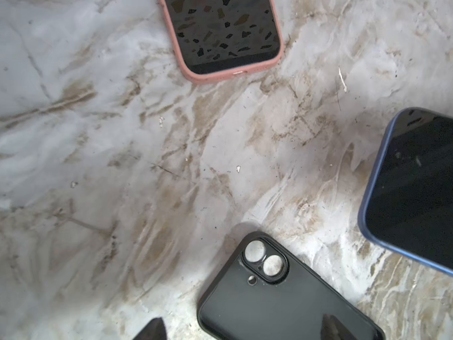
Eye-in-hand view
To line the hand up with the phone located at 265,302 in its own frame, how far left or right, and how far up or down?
0.017 m to the right / 0.049 m down

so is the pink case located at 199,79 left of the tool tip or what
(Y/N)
Y

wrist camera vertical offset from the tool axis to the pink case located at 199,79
0.091 m up

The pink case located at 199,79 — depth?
approx. 0.144 m

